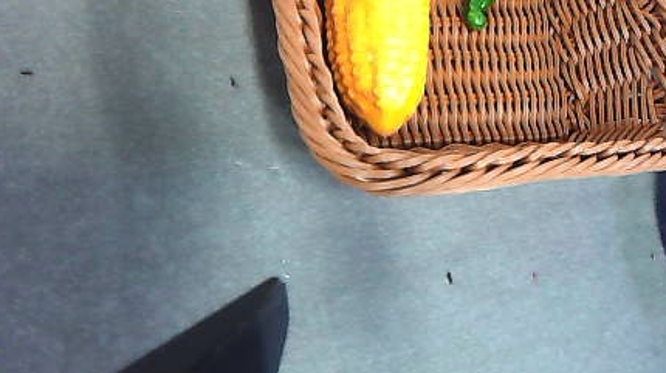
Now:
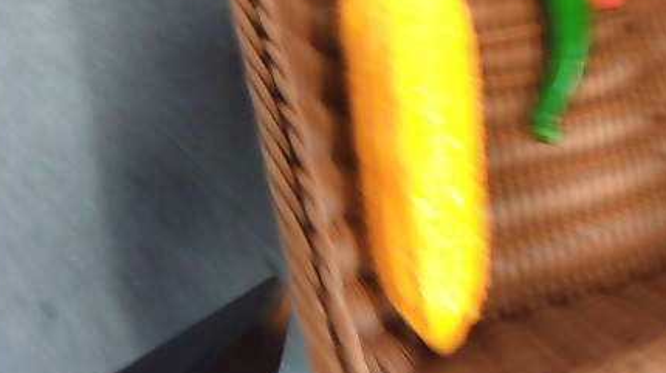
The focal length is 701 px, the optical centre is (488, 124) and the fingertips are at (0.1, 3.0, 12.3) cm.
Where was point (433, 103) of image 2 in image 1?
out of view
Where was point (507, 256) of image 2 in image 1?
[434, 105]
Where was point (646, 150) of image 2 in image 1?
[548, 55]
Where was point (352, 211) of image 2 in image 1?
[325, 20]
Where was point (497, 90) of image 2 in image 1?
out of view
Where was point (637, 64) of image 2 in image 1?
out of view
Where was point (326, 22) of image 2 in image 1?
out of view
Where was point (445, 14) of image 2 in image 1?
out of view
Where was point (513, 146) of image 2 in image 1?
[449, 30]
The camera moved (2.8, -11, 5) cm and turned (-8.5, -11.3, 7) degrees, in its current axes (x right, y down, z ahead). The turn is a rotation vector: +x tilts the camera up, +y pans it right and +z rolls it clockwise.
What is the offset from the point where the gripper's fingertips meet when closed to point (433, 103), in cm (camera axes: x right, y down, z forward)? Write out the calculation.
Match in image 1: out of view, so can't triangulate
Depth by eye ≈ 23.8 cm
Right of the camera = (x − centre x) × depth ÷ focal length = (433 − 488) × 23.8 ÷ 701 = -1.9 cm
Down from the camera = (y − centre y) × depth ÷ focal length = (103 − 124) × 23.8 ÷ 701 = -0.7 cm
Offset = (right, down, depth) − fingertips = (-1.9, -0.7, 23.8) − (0.1, 3.0, 12.3) = (-2.0, -3.7, 11.5) cm
Between the fingers? no
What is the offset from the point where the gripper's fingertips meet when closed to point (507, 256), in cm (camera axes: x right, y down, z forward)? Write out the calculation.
Match in image 1: (434, 105)
Lens distortion: small
With the camera's turn undone = (434, 105) rotated by (8.5, 11.3, -7) degrees = (564, -2)
Parallax in y = -2 − 256 = -258 px
Pixels from centre = -2 − 124 = -126 px
Depth = (focal length × move down − pixels from centre × move ahead) ÷ parallax = (701 × (-11) − (-126) × 5) ÷ (-258) = (-7711 − (-630)) ÷ (-258) = -7081 ÷ (-258) = 27.4 cm
Right of the camera = (x − centre x) × depth ÷ focal length = (507 − 488) × 27.4 ÷ 701 = 0.7 cm
Down from the camera = (y − centre y) × depth ÷ focal length = (256 − 124) × 27.4 ÷ 701 = 5.2 cm
Offset = (right, down, depth) − fingertips = (0.7, 5.2, 27.4) − (0.1, 3.0, 12.3) = (0.6, 2.2, 15.1) cm
Between the fingers? no
